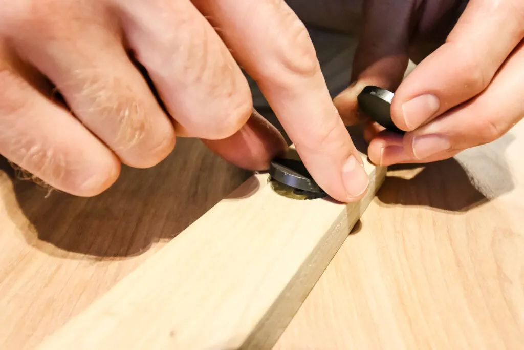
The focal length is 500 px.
the dark disc magnet at (295,176) longest dimension (cm):
2
the dark disc magnet at (295,176) distance from lens (cm):
16
